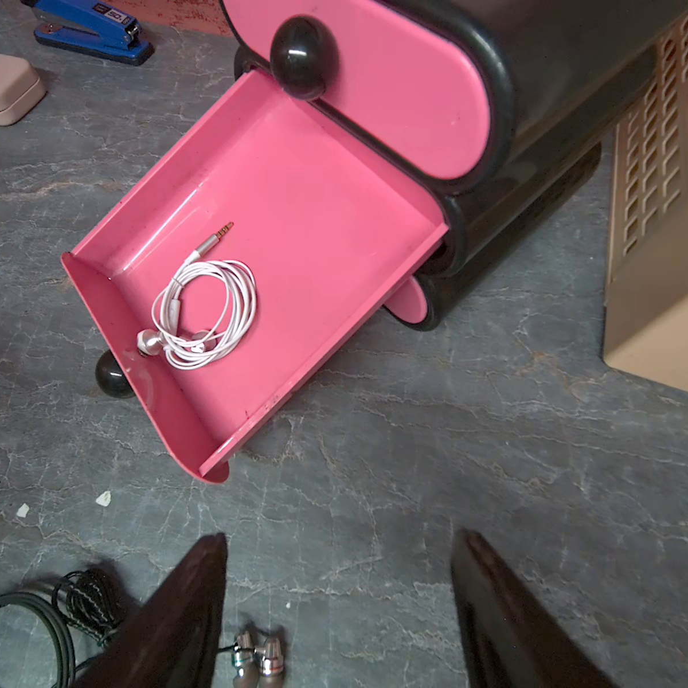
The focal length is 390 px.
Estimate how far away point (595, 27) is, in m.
0.155
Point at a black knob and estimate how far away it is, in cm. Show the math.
Location: (304, 51)
Opposite edges: (270, 53), (336, 62)
Size in the image = √((336 − 270)² + (62 − 53)²) = 67 px
True size ≈ 2.9 cm
Distance = focal length × true size / size in the image = 390 × 2.9 / 67 = 16.9 cm
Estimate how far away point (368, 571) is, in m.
0.217
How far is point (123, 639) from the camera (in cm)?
6.5
